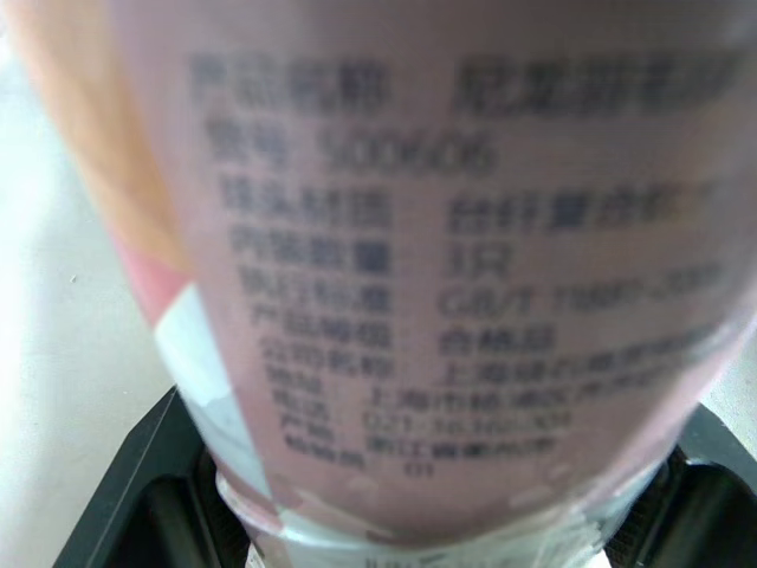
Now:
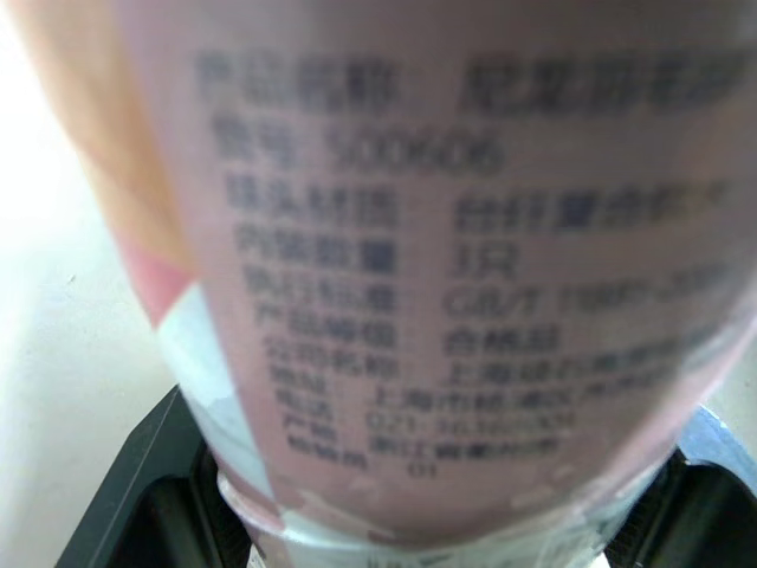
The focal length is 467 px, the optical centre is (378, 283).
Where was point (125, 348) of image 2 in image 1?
[126, 347]
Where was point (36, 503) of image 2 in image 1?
[41, 500]
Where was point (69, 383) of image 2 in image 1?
[71, 383]
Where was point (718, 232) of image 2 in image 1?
[707, 242]
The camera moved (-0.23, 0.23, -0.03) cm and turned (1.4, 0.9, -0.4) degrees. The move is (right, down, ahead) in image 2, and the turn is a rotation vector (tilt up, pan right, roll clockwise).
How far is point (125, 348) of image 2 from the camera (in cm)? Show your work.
Match in image 1: (126, 347)
Lens distortion: small
Corrected for the turn = (126, 347) rotated by (-1.4, -0.9, 0.4) degrees = (115, 357)
Disparity in x = 115 - 125 = -10 px
Pixels from centre = 115 - 378 = -263 px
Depth = (focal length * move right - pixels from centre * move ahead) / disparity = (467 * (-0.23) - (-263) * (-0.03)) / (-10) = (-107.41 - 7.89) / (-10) = -115.3 / (-10) = 11.5 cm
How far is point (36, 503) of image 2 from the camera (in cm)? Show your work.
Match in image 1: (41, 500)
Lens distortion: small
Corrected for the turn = (41, 500) rotated by (-1.4, -0.9, 0.4) degrees = (24, 514)
Disparity in x = 24 - 36 = -12 px
Pixels from centre = 24 - 378 = -354 px
Depth = (focal length * move right - pixels from centre * move ahead) / disparity = (467 * (-0.23) - (-354) * (-0.03)) / (-12) = (-107.41 - 10.62) / (-12) = -118.03 / (-12) = 9.8 cm
